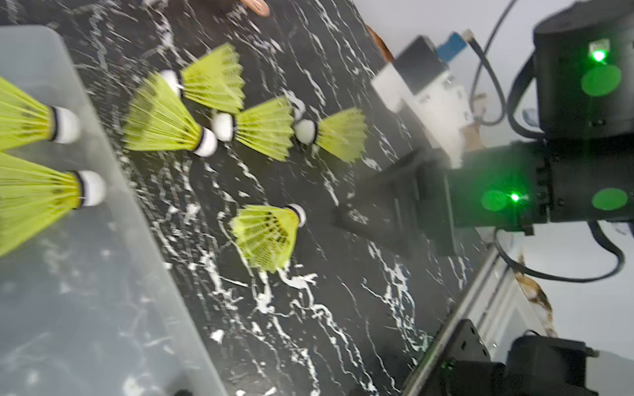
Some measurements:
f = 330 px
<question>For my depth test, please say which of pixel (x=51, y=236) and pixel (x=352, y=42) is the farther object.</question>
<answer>Pixel (x=352, y=42).</answer>
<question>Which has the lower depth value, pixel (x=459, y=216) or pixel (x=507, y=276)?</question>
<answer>Pixel (x=459, y=216).</answer>
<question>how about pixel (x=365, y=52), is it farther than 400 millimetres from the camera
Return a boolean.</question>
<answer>True</answer>
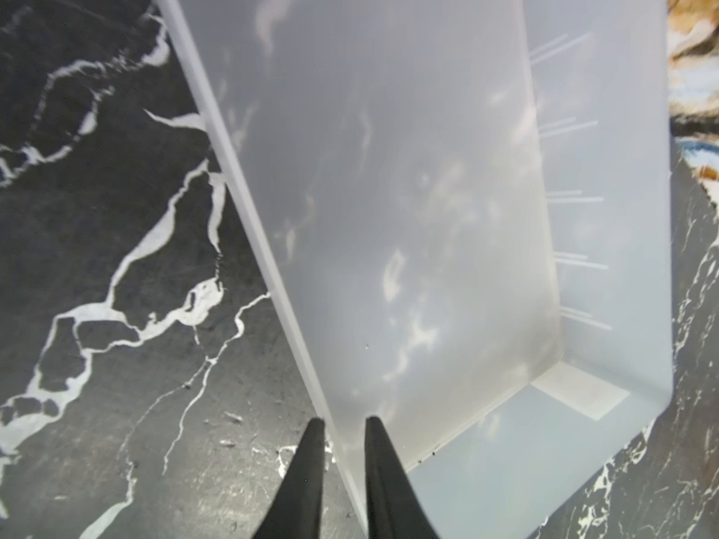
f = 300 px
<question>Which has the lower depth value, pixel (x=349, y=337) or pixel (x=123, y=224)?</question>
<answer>Pixel (x=123, y=224).</answer>
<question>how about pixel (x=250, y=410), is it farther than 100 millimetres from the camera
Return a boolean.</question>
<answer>True</answer>
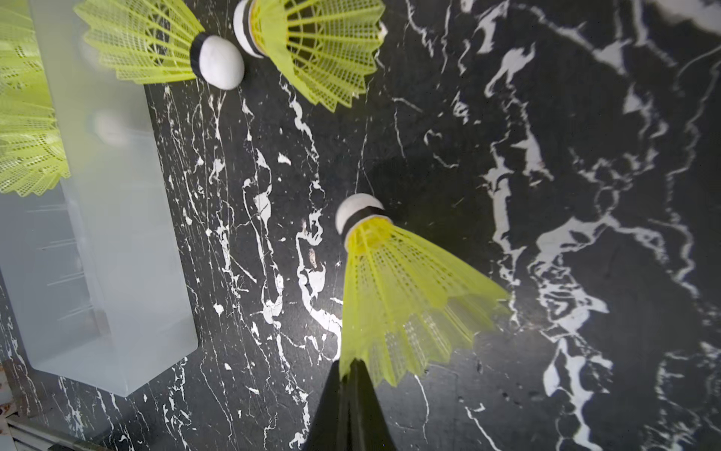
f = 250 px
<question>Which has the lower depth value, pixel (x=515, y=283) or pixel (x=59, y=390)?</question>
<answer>Pixel (x=515, y=283).</answer>
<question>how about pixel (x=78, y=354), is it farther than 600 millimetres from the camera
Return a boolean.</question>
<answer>False</answer>
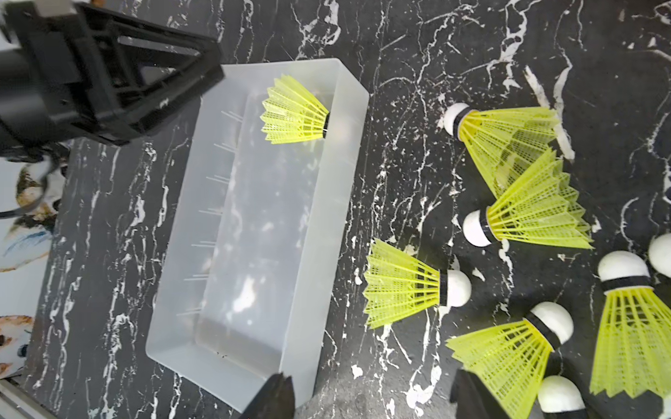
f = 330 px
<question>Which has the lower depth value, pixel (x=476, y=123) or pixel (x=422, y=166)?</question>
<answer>Pixel (x=476, y=123).</answer>
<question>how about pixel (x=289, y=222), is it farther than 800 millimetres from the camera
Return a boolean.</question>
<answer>False</answer>
